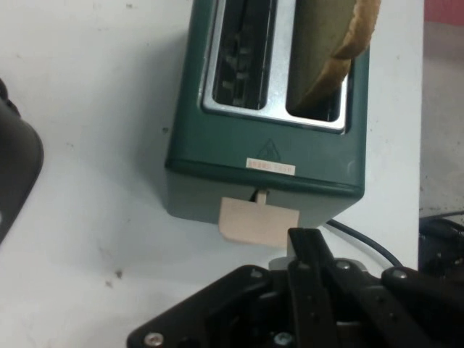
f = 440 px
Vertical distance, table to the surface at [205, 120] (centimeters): 16.5
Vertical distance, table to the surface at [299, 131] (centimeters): 16.5
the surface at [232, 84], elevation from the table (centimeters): 7.3
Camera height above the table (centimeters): 41.6
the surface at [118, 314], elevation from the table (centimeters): 0.0
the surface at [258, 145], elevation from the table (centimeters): 16.5
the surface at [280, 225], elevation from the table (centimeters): 15.0
